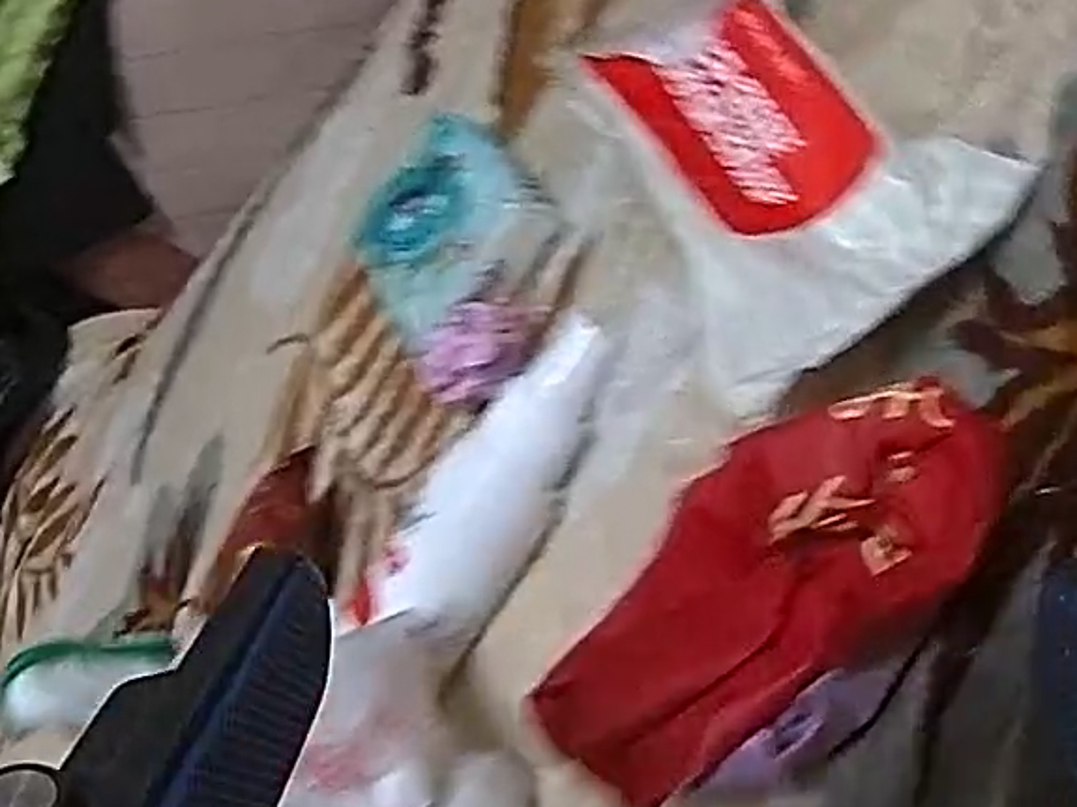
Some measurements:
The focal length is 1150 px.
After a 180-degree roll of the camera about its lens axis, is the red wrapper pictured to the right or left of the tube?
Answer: Left.
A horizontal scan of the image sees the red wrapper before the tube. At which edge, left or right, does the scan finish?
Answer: Left.
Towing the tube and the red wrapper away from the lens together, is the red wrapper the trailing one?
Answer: Yes.
